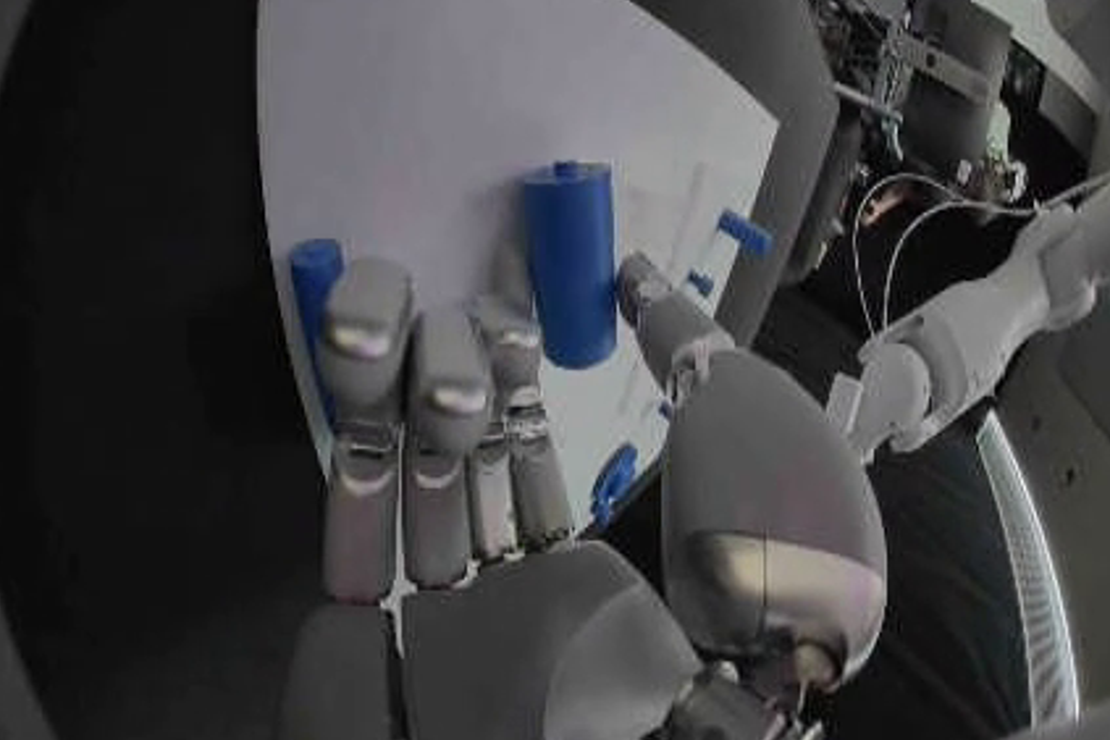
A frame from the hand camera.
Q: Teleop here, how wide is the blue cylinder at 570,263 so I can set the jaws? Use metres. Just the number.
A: 0.03
